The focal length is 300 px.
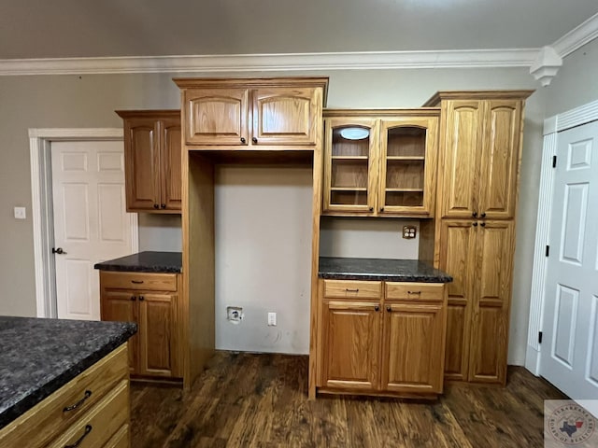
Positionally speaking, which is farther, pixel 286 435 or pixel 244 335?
pixel 244 335

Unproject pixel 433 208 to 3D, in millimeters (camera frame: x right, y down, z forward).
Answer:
(1028, -118, 2285)

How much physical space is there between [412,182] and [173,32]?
7.18 ft

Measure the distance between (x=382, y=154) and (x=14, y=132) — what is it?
3.42 m

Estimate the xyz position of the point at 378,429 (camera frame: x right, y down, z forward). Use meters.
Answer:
(0.51, 1.31, 1.90)

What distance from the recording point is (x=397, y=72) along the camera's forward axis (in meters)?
2.57

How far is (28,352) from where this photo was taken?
969mm

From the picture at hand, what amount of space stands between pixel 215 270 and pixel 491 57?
3017 mm

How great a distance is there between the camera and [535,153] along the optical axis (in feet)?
8.21

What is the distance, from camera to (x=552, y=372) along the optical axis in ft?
7.70

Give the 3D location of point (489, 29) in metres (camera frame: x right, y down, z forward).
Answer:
(1.38, -1.41, 2.16)

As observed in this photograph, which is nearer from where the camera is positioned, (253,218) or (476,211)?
(476,211)

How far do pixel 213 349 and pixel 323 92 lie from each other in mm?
2414

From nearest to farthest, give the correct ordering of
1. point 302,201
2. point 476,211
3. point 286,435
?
point 286,435 → point 476,211 → point 302,201

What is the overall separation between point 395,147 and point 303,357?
2.03 m

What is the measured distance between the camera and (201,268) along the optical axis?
2.46 m

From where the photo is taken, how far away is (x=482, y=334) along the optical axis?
7.58 ft

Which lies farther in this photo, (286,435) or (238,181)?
(238,181)

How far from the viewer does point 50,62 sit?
2730mm

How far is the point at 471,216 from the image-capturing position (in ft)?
7.31

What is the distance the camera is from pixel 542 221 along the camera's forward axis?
2.46 metres

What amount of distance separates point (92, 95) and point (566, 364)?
4545 mm

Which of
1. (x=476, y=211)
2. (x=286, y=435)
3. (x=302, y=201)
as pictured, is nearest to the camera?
(x=286, y=435)
